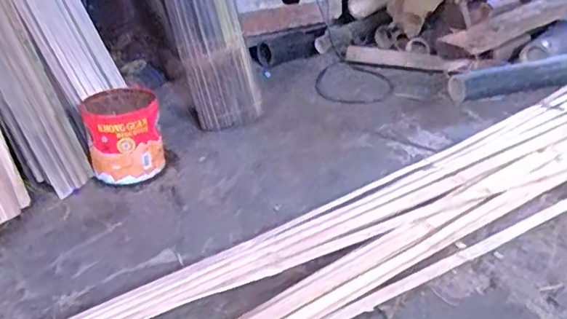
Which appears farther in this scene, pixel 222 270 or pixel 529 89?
pixel 529 89

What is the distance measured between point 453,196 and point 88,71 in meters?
0.939

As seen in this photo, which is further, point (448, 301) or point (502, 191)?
point (502, 191)

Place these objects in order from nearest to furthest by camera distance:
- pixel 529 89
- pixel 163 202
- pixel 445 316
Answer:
pixel 445 316 → pixel 163 202 → pixel 529 89

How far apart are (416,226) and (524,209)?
22.1 cm

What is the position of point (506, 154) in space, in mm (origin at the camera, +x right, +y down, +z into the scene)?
(467, -10, 1222)

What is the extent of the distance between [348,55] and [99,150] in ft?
2.939

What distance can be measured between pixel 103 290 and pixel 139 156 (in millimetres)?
342

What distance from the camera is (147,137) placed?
119.4 cm

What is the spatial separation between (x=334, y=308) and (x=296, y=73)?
958 mm

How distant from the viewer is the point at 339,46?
1.796m

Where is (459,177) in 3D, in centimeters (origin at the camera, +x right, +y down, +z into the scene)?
(34.8, 3.5, 115.0)

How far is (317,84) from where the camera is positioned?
5.474ft

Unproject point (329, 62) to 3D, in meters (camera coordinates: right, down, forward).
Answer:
(0.138, -0.291, 1.748)

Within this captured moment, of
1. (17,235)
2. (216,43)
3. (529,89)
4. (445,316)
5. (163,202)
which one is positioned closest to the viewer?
(445,316)

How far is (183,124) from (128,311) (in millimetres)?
566

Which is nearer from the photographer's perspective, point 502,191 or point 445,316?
point 445,316

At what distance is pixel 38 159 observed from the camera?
4.183 ft

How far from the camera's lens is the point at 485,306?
34.33 inches

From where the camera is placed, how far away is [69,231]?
1078mm

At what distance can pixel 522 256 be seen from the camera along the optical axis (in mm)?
964

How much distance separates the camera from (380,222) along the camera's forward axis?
1017mm

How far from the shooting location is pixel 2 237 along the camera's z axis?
1.026 meters
